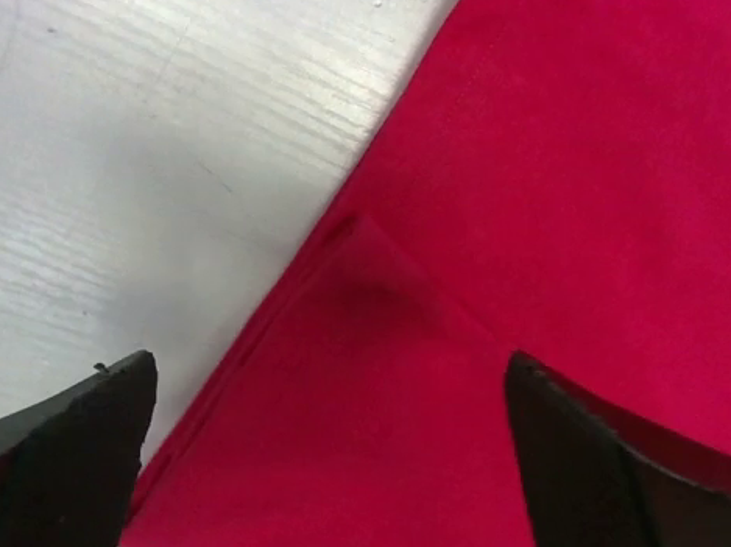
range to the red cloth located at (597, 198) from gripper tips - 111 millimetres
